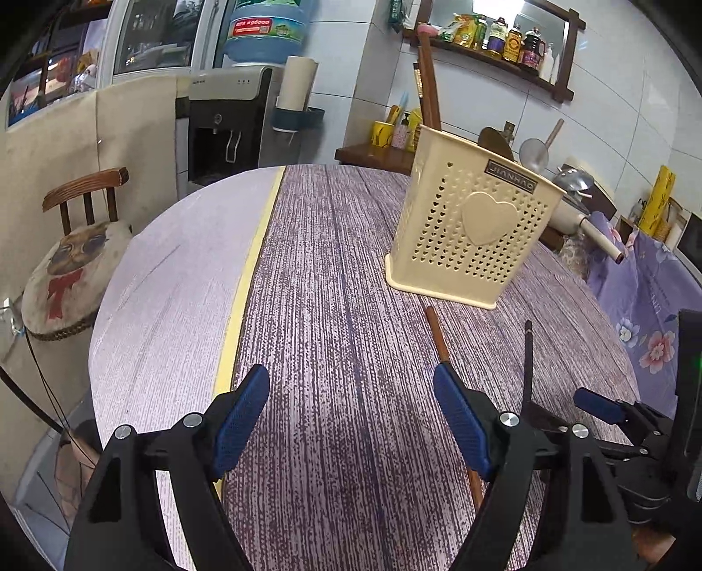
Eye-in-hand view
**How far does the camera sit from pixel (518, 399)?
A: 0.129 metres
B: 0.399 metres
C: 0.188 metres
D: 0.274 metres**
C: 0.188 metres

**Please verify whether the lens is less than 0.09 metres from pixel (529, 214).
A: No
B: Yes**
A: No

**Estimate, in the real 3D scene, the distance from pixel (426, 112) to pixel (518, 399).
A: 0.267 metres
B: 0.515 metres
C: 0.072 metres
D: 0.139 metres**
A: 0.267 metres

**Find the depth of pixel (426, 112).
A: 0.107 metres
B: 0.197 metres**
B: 0.197 metres

